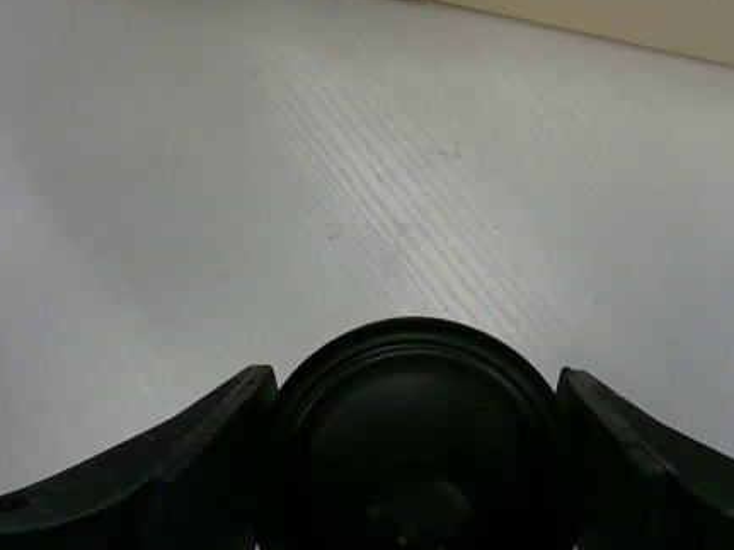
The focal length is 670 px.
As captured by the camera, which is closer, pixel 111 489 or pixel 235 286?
pixel 111 489

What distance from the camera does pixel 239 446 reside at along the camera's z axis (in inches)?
4.70

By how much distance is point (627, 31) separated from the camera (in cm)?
22.8

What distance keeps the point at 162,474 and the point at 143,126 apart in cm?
18.2

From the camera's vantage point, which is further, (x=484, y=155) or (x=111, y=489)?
(x=484, y=155)

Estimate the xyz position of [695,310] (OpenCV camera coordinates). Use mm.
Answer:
(114, 12, 225)

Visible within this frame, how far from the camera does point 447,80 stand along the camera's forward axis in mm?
240

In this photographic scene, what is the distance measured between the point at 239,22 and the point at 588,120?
0.13 m

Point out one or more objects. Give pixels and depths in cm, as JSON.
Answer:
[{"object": "black-capped condiment bottle", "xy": [421, 487], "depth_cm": 10.7}]

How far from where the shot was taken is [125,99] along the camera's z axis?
246 millimetres

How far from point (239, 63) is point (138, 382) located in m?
0.12

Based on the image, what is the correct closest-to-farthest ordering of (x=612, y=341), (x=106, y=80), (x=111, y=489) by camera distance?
1. (x=111, y=489)
2. (x=612, y=341)
3. (x=106, y=80)

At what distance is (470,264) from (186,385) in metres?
0.11

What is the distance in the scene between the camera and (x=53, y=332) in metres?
0.24

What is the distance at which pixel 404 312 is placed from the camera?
0.23 m

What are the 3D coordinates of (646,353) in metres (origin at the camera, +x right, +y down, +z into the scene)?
(0.096, 0.027, 0.225)

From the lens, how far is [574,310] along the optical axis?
22.8 cm

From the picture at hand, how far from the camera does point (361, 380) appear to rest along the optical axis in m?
0.12
